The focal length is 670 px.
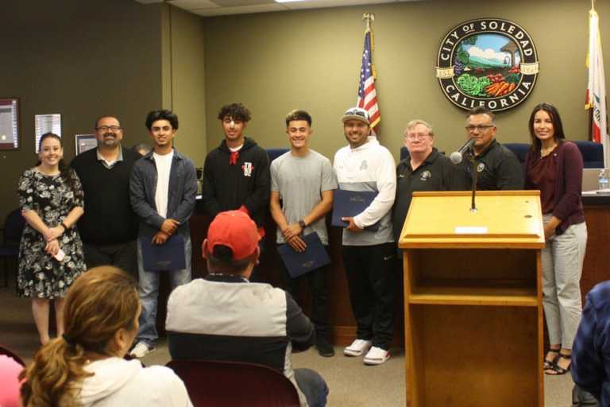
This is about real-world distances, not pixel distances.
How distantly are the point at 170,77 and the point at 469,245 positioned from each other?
5.68m

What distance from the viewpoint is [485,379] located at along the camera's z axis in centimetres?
299

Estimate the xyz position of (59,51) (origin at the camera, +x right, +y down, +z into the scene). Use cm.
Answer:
(-277, -172, 754)

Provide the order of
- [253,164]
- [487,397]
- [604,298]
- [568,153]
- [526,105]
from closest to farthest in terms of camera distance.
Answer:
[604,298], [487,397], [568,153], [253,164], [526,105]

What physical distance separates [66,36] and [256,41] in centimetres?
217

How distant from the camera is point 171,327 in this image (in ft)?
6.78

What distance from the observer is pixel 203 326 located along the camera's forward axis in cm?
203

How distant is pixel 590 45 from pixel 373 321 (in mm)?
4134

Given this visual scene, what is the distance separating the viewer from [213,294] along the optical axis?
2.08m

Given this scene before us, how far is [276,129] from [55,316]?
3838 mm

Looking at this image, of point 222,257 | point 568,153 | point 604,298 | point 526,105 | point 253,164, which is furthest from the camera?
point 526,105

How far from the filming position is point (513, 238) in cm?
244

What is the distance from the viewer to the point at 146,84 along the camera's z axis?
7.36 m

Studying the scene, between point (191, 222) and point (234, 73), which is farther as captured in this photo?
point (234, 73)

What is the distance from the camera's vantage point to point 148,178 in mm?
4477

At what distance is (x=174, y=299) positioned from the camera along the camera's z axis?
211 cm

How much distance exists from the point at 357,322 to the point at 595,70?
4.00m

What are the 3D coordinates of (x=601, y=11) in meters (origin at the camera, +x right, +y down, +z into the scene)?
(3.05, -1.97, 6.88)

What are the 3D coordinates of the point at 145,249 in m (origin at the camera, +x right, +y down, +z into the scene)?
(-1.07, 0.31, 4.49)

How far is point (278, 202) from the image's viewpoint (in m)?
4.54

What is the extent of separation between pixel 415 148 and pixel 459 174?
313 millimetres

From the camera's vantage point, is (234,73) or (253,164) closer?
(253,164)
